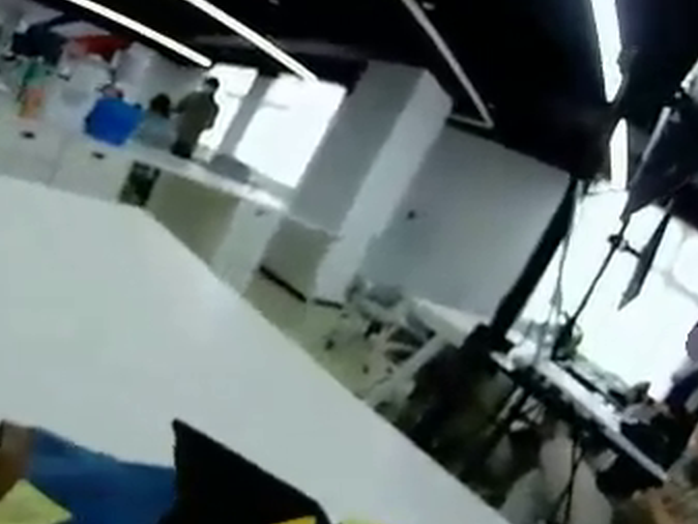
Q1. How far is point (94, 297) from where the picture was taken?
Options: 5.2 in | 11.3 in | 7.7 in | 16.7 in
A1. 16.7 in

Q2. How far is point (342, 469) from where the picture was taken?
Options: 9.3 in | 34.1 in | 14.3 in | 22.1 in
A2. 14.3 in

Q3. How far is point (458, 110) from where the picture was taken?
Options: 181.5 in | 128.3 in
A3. 181.5 in

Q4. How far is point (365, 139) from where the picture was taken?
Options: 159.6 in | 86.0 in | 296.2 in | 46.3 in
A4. 159.6 in

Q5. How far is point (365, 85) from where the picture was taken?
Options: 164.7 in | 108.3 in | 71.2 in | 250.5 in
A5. 164.7 in

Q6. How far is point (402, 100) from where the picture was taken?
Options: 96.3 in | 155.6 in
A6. 155.6 in

